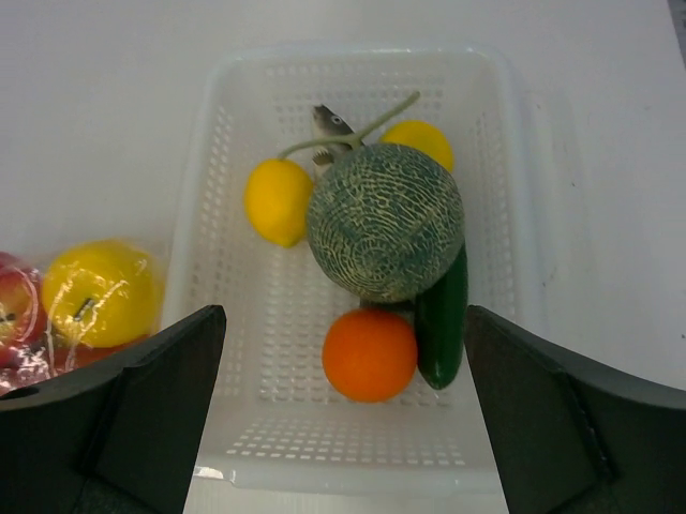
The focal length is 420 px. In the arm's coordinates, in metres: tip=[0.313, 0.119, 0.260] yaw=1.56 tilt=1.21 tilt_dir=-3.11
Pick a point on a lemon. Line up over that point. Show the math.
Lemon: pixel (280, 186)
Where the gripper would land: (367, 362)
Offset right in the image: about -0.073 m
Offset up in the image: about 0.147 m
Image right, in the arm's axes = (cos(yaw), sin(yaw)) = (cos(1.56), sin(1.56)) = (0.011, 1.000)
Image up, in the arm's axes = (-sin(yaw), cos(yaw)) = (-1.000, 0.011)
Move = offset right * image right + offset up * image up = -0.073 * (0.011, 1.000) + 0.147 * (-1.000, 0.011) = (-0.148, -0.071) m
Goal = tip + move = (0.313, 0.119) + (-0.148, -0.071) = (0.165, 0.048) m
Distance to move = sqrt((-0.148)^2 + (-0.071)^2) = 0.164 m
Already lined up (within 0.02 m)? 0.164 >= 0.02, so no
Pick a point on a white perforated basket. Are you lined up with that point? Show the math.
White perforated basket: pixel (282, 431)
Where the gripper would land: (367, 362)
Offset right in the image: about -0.072 m
Offset up in the image: about -0.050 m
Image right, in the arm's axes = (cos(yaw), sin(yaw)) = (cos(1.56), sin(1.56)) = (0.011, 1.000)
Image up, in the arm's axes = (-sin(yaw), cos(yaw)) = (-1.000, 0.011)
Move = offset right * image right + offset up * image up = -0.072 * (0.011, 1.000) + (-0.050) * (-1.000, 0.011) = (0.049, -0.073) m
Goal = tip + move = (0.313, 0.119) + (0.049, -0.073) = (0.362, 0.046) m
Distance to move = sqrt(0.049^2 + (-0.073)^2) = 0.088 m
Lined up (within 0.02 m)? 0.088 >= 0.02, so no
